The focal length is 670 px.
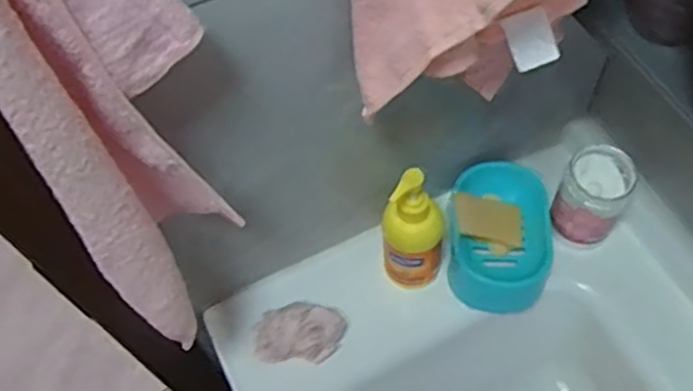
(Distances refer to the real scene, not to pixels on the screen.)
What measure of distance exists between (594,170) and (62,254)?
52.6cm

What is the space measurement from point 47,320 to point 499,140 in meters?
1.216

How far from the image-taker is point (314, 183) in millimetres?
650

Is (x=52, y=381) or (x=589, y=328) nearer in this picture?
(x=589, y=328)

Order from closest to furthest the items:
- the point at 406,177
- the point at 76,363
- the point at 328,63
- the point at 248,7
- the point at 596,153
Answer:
the point at 248,7
the point at 328,63
the point at 406,177
the point at 596,153
the point at 76,363

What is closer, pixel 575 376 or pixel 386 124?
pixel 386 124

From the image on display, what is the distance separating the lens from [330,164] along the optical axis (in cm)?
63.2

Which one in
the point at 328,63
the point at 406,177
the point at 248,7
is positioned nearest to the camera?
the point at 248,7

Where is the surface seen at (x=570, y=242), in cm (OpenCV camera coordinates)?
(25.8, 5.4, 74.8)

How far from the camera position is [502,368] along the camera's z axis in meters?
0.746

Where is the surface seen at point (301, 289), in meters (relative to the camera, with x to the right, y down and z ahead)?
(-0.049, 0.104, 0.742)

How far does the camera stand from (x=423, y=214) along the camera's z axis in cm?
63.5

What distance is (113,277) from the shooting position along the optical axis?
1.525 ft

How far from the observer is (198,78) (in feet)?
1.571

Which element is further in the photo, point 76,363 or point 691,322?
point 76,363

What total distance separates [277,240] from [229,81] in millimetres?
246

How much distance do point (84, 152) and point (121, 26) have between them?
7.1 centimetres

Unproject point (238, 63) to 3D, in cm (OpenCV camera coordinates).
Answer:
(-7.5, -9.3, 48.7)

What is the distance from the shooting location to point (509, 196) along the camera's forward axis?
2.446ft

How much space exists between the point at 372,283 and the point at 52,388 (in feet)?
3.438

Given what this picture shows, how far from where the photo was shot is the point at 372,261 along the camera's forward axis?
755 millimetres

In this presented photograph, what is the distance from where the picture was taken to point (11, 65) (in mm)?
332

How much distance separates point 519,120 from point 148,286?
0.452 meters
